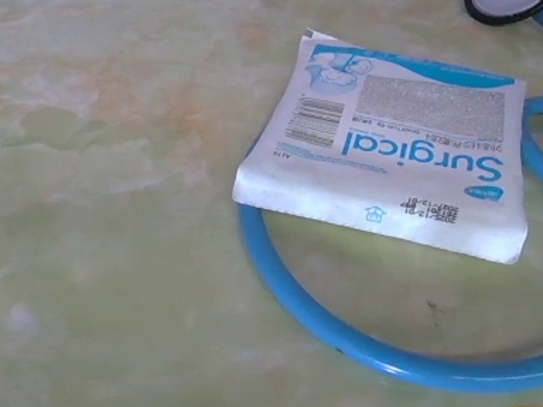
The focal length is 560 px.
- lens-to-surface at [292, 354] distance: 17.6 centimetres
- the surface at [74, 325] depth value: 17.8 centimetres
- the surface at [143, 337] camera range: 17.7 centimetres
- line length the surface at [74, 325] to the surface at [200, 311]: 4.2 centimetres
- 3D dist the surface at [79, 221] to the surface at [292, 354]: 9.5 centimetres
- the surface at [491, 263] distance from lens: 20.3 centimetres
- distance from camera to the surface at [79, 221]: 20.8 centimetres
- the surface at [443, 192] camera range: 20.0 centimetres
